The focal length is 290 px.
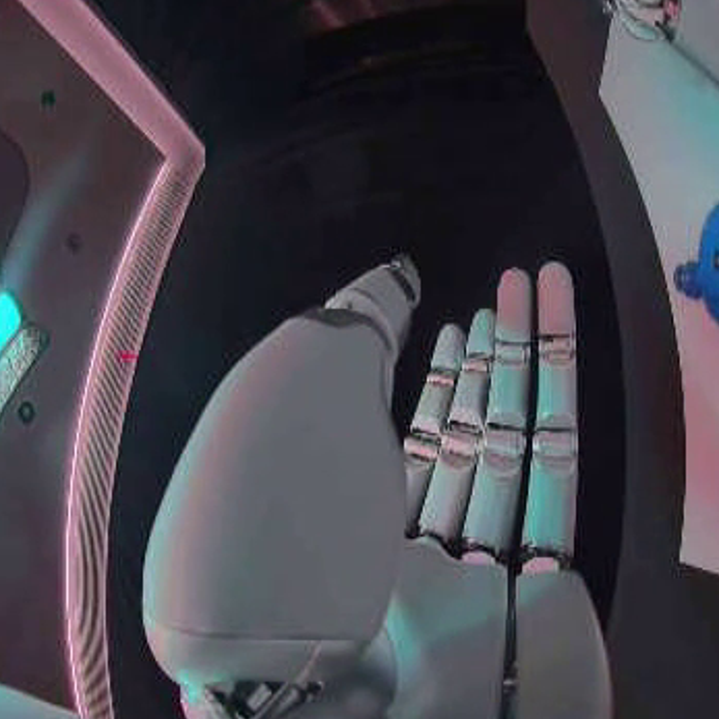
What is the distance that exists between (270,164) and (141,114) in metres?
0.858

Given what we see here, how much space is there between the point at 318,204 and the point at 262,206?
0.954ft

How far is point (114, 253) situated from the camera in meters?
0.992

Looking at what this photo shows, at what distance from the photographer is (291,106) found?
1.276m

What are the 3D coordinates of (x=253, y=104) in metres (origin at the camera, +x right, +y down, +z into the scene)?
(-0.633, -1.235, 1.367)

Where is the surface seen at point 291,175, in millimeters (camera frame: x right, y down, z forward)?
(-281, -613, 1054)

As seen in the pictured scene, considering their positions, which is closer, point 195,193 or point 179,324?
point 179,324

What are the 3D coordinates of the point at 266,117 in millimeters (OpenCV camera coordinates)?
(-534, -1124, 1348)

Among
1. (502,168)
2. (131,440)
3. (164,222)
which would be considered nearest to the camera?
(502,168)

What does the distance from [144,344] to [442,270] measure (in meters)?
1.304

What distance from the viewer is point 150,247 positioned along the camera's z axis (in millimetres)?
1156

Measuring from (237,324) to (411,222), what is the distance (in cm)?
61.3

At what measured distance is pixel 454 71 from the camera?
3.046 ft

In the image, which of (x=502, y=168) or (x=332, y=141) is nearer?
(x=502, y=168)

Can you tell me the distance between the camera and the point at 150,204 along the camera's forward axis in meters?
1.148

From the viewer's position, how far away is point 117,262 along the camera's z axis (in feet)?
3.289

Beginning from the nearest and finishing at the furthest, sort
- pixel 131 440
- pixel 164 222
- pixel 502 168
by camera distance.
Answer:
1. pixel 502 168
2. pixel 131 440
3. pixel 164 222

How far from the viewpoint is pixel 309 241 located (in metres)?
0.887

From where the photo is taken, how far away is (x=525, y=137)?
27.70 inches

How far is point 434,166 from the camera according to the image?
80.2cm

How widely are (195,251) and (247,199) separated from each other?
0.317 meters

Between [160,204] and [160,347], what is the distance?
2.227 ft

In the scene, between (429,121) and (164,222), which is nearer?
(429,121)
